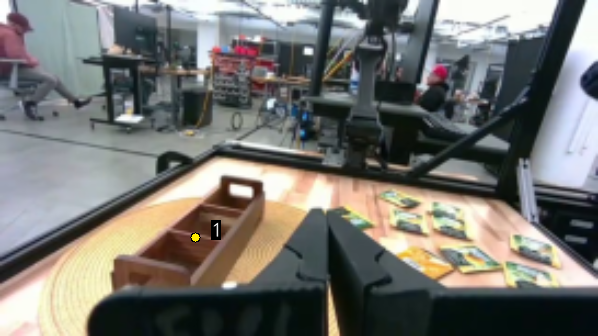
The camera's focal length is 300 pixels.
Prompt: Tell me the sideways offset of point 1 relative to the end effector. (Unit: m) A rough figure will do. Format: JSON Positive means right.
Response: {"right_m": -0.13}

